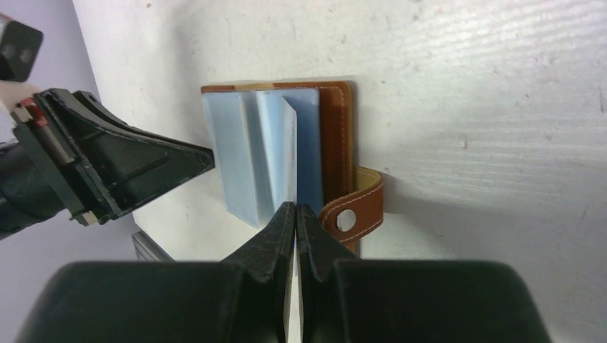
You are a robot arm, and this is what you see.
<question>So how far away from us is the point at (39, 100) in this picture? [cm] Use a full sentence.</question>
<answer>Along the camera's viewing axis, the point at (39, 100) is 20.6 centimeters out.</answer>
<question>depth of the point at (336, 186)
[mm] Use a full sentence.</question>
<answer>The point at (336, 186) lies at roughly 163 millimeters from the camera.</answer>
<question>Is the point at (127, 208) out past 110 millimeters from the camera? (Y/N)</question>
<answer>Y</answer>
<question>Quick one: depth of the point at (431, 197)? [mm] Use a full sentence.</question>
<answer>Seen from the camera, the point at (431, 197) lies at a depth of 133 millimeters.</answer>
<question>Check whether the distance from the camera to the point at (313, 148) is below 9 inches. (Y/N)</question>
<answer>Y</answer>
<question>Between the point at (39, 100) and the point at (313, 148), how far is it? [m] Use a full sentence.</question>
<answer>Measured point to point, the point at (313, 148) and the point at (39, 100) are 0.191 meters apart.</answer>
